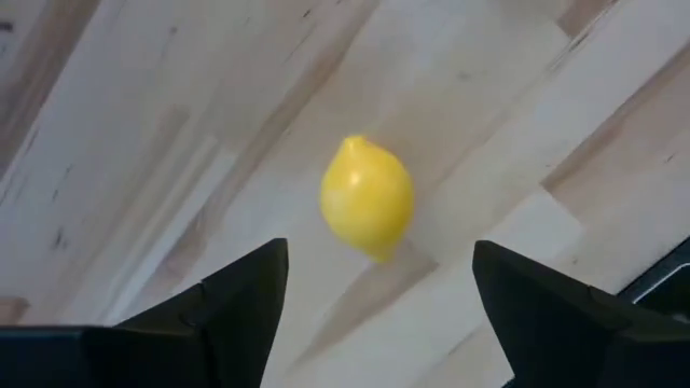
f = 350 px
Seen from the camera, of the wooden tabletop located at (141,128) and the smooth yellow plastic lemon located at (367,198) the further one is the wooden tabletop.
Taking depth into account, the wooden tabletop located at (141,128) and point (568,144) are 22cm apart.
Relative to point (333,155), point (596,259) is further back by 3cm.
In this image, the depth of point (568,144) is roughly 18cm.
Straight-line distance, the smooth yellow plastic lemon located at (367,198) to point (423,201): 5cm.
